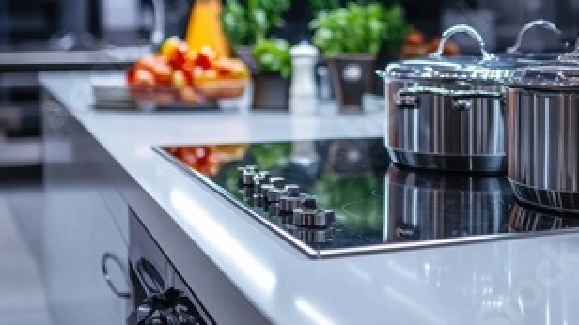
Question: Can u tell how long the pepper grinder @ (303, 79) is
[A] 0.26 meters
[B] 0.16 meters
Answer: B

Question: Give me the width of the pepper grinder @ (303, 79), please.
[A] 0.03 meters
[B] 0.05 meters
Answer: B

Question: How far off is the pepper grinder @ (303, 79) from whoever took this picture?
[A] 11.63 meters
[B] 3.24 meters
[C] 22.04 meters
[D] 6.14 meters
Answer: B

